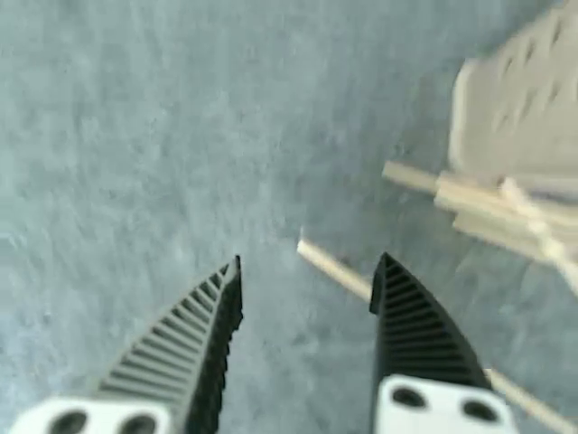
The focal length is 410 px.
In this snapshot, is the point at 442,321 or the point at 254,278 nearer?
the point at 442,321

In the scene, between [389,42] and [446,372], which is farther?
[389,42]

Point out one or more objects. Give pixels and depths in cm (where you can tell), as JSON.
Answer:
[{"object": "diagonal chopstick", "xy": [336, 272], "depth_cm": 23.0}, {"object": "basket", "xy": [524, 108]}]

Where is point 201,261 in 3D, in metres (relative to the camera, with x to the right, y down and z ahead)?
(-0.049, 0.023, 0.229)

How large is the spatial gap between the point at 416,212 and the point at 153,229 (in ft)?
0.49

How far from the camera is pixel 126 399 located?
0.08 meters

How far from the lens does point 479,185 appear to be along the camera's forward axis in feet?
0.76

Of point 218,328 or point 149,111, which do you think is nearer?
point 218,328

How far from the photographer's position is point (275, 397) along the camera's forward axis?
22.9cm

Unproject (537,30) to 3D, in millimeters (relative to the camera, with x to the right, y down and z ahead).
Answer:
(107, -82, 175)

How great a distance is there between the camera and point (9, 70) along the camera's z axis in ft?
0.76

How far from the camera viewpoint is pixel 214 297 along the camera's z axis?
11.1cm

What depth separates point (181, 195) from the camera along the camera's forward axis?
0.754 feet

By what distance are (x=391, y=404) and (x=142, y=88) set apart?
0.717 ft

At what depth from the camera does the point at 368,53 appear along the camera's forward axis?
236 millimetres

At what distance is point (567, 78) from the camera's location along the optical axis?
0.15 meters

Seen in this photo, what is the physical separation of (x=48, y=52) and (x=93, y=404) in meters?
0.23

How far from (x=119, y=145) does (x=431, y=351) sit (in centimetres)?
20.3
